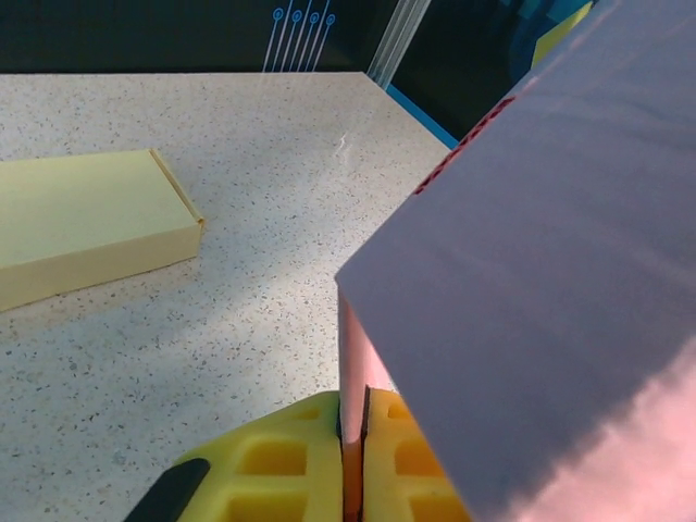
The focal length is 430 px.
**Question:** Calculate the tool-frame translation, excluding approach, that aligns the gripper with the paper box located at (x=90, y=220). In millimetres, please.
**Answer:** 199 left, 44 down

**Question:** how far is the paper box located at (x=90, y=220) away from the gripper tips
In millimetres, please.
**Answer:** 303

